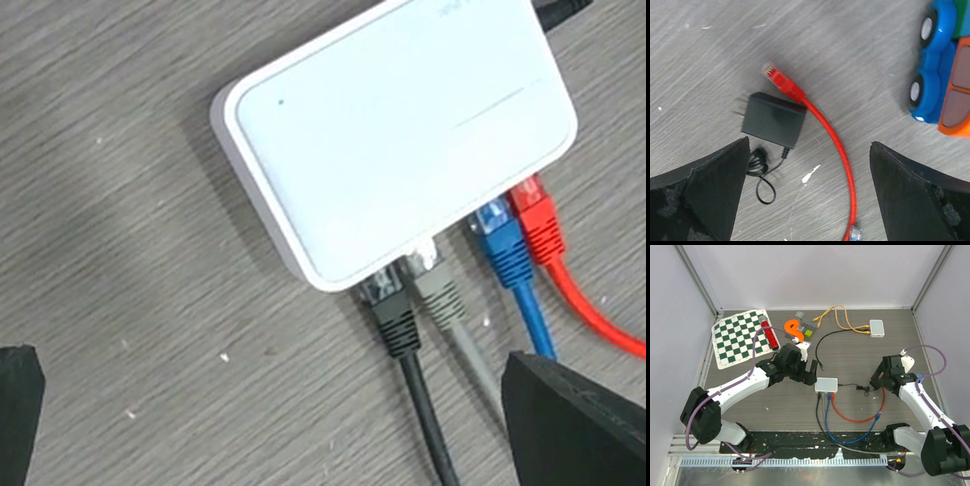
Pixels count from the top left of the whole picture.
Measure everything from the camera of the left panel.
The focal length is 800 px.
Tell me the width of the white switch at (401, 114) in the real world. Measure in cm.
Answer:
Approximately 6.9 centimetres.
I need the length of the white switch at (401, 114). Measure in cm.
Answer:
Approximately 10.6 centimetres.
